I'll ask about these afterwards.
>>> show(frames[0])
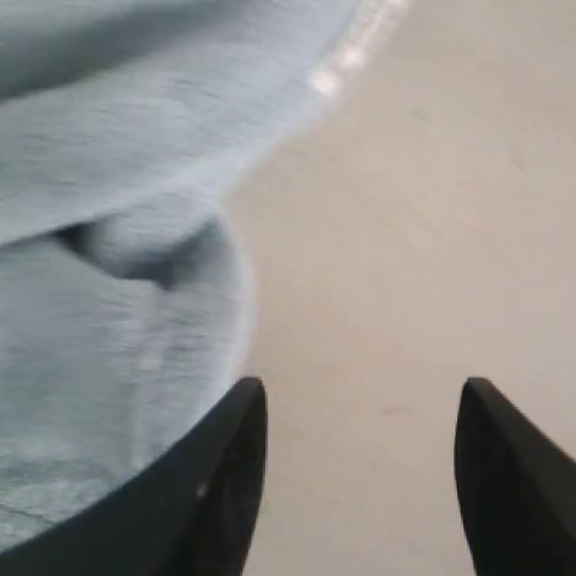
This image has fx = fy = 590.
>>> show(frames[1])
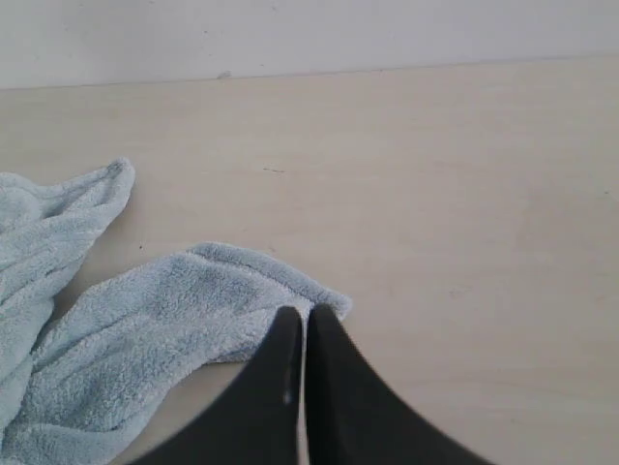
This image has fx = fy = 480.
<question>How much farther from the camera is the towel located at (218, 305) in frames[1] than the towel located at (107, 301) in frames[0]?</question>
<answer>146 mm</answer>
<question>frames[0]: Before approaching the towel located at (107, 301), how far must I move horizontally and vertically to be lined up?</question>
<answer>74 mm to the left / 1 mm up</answer>
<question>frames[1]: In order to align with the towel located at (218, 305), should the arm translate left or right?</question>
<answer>Left</answer>
